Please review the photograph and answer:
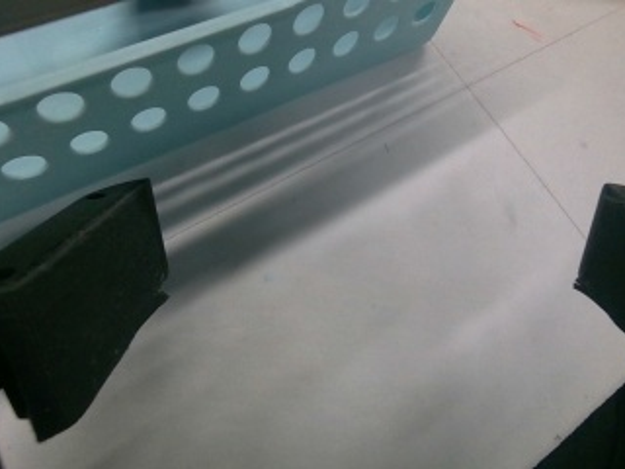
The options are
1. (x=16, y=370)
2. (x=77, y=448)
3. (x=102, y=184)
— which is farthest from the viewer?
(x=102, y=184)

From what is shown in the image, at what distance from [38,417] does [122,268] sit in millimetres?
25

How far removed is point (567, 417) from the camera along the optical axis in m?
0.118

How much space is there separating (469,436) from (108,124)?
12.5 centimetres

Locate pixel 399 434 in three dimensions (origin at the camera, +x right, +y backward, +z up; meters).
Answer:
(0.024, -0.113, -0.054)

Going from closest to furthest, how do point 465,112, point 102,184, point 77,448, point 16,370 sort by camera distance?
point 16,370 → point 77,448 → point 102,184 → point 465,112

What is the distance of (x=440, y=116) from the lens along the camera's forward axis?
0.148 m

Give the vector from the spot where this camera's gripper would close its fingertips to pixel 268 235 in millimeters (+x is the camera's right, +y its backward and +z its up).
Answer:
(-26, -21, -5)

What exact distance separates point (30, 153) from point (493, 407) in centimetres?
13.5

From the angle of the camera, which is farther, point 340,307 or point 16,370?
point 340,307

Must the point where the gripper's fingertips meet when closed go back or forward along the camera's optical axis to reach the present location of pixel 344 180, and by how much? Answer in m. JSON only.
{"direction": "forward", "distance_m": 0.029}

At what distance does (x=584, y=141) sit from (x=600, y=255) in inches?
3.76

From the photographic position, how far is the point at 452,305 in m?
0.126

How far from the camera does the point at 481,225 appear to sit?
5.32 inches

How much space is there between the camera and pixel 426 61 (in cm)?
15.5

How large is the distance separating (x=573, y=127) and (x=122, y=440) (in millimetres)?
176

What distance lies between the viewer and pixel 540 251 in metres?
0.134

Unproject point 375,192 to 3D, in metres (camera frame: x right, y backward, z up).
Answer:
(0.021, -0.136, 0.014)

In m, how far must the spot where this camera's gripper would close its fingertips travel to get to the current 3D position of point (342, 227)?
0.024

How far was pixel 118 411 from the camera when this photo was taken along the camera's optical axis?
0.360 ft

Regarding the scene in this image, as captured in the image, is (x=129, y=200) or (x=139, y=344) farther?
(x=139, y=344)

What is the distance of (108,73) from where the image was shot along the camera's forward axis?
90mm

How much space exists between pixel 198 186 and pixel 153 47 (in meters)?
0.048

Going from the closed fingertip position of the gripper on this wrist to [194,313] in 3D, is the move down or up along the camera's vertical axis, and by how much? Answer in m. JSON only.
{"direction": "down", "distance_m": 0.026}

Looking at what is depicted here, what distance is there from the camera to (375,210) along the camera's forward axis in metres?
0.134

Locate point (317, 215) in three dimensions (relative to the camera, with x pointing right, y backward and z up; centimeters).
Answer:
(0.2, -13.2, 0.6)

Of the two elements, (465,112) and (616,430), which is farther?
(465,112)
